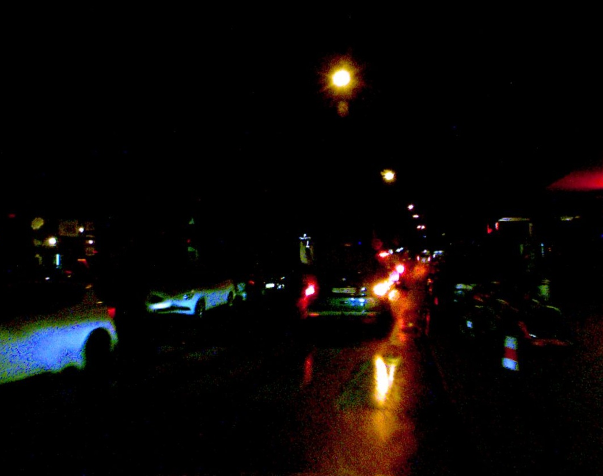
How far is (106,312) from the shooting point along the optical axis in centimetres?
806

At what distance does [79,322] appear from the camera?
749 cm

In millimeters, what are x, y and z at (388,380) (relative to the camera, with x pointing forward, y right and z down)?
(7247, 1019, 1801)

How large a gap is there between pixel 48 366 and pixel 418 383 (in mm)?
4753

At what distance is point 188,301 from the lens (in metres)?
15.7

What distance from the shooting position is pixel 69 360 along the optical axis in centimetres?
742

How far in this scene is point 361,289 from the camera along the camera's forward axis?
12.4 m

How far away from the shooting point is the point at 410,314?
47.6 ft

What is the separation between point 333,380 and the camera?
7.12 metres

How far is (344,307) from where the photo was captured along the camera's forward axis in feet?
40.5

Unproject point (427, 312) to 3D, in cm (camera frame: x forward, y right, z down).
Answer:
(1428, 293, 185)

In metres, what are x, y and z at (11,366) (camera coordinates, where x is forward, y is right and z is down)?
(6.29, -3.55, 1.54)

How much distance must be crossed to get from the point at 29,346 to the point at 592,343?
27.9 feet

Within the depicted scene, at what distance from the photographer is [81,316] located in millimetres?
7502
